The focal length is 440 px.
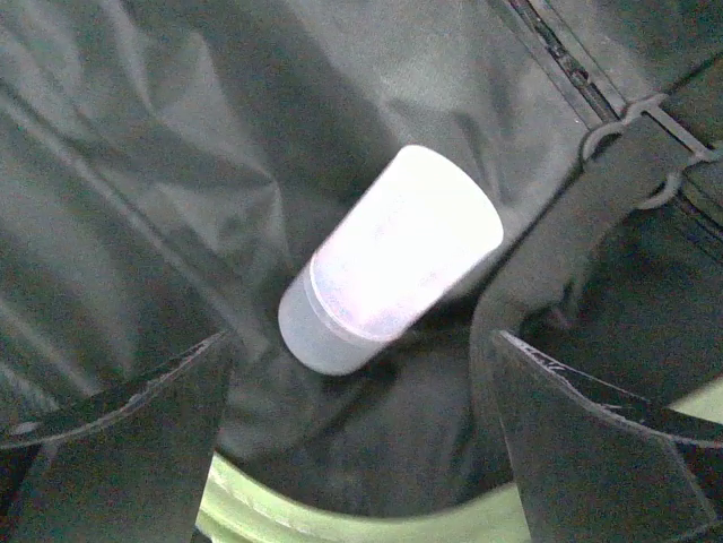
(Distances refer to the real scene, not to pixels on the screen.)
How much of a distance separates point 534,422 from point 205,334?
0.158m

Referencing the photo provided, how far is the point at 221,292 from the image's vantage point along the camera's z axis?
212 millimetres

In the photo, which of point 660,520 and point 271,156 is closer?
point 660,520

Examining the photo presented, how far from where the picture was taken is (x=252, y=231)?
214mm

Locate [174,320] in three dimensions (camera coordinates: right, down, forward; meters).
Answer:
(-0.091, 0.022, 0.209)

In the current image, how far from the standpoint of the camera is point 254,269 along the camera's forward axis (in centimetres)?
21.5

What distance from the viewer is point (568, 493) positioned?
0.291ft

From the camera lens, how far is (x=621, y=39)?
0.523ft

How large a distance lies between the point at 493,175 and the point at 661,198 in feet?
0.208

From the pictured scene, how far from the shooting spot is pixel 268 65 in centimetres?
19.3

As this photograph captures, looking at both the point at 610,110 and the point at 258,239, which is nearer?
the point at 610,110

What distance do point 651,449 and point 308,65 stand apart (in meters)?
0.182

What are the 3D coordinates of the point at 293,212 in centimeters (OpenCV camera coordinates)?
(-3.5, -3.0, 21.2)

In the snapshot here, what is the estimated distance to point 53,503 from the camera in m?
0.063

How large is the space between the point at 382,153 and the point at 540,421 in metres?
0.129

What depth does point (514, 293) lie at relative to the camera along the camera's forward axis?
0.628ft

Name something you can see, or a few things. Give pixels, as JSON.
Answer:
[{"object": "small translucent white bottle", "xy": [384, 261]}]

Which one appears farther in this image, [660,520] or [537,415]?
[537,415]
